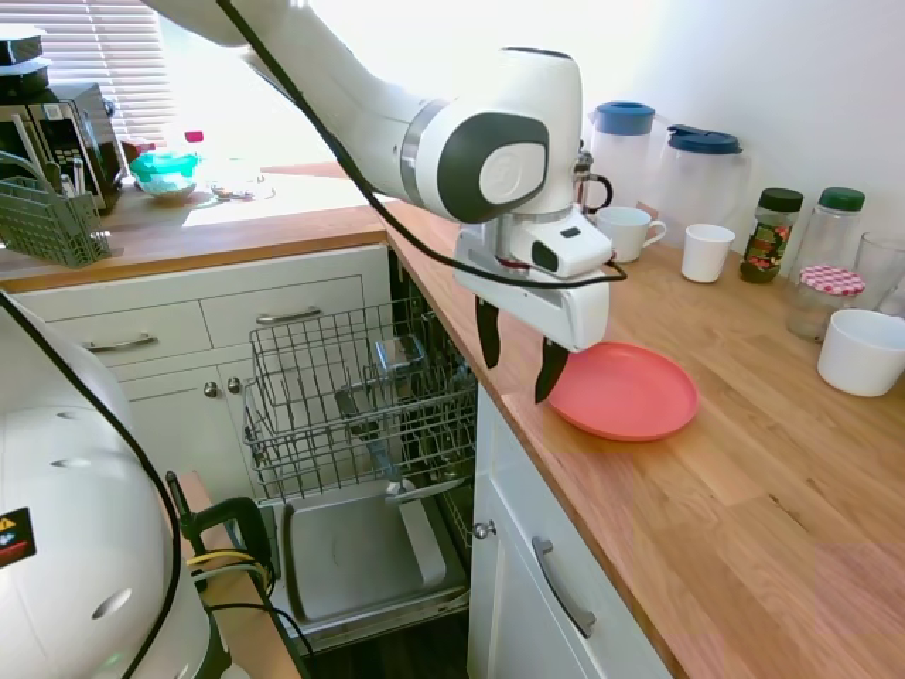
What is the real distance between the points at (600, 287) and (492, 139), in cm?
17.9
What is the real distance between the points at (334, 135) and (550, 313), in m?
0.256
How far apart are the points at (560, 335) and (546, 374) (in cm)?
6.4
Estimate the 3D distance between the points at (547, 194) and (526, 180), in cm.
6.2
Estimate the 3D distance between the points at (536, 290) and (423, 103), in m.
0.206
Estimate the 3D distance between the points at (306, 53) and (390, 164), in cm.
10.1
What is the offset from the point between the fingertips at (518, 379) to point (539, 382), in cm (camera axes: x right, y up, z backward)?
1.7, 0.1, 4.9
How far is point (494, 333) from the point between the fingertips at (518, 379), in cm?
6.2
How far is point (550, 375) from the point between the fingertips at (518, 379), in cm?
6.7
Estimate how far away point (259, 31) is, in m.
0.285
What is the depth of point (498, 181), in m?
0.417
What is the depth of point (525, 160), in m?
0.425
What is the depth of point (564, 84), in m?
0.446
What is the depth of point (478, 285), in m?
0.619
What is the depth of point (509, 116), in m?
0.415
